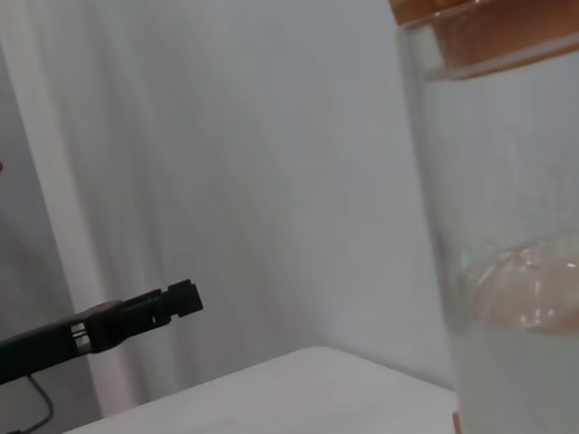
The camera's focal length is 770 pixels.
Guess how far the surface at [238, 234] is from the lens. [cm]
The camera is 97.8 centimeters from the surface at [238, 234].

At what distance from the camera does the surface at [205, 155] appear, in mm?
It's 1007 millimeters away.

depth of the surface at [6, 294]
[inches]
Looks like 58.9 inches.

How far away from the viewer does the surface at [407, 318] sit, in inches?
It's 28.5 inches away.

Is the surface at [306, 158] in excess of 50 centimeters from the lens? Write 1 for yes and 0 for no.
1

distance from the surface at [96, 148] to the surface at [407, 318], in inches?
They're about 32.5 inches apart.

